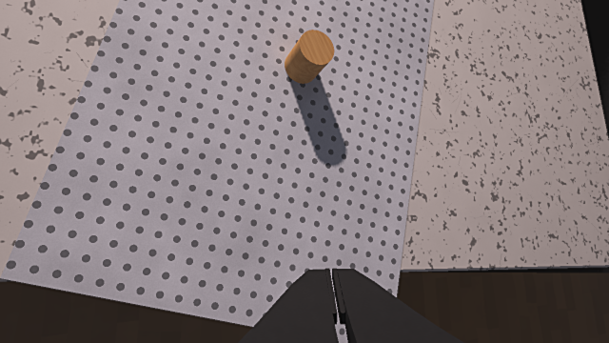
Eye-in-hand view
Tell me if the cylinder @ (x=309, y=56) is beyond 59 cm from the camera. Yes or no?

no

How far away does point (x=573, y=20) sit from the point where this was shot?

The camera is separated from point (x=573, y=20) by 49.1 cm.

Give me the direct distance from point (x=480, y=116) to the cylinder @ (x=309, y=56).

The segment joining point (x=480, y=116) and the cylinder @ (x=309, y=56) has a length of 19.7 cm.

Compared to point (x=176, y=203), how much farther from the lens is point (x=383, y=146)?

The depth of point (x=383, y=146) minus the depth of point (x=176, y=203) comes out to 7.4 cm.

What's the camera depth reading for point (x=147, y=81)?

Measured from the camera, point (x=147, y=81) is 27.8 cm away.

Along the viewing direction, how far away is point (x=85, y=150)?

The distance from the camera to point (x=85, y=150) is 25.4 cm.

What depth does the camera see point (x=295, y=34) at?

Seen from the camera, point (x=295, y=34) lies at a depth of 33.3 cm.

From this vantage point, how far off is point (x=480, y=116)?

The camera sees point (x=480, y=116) at a depth of 39.4 cm.

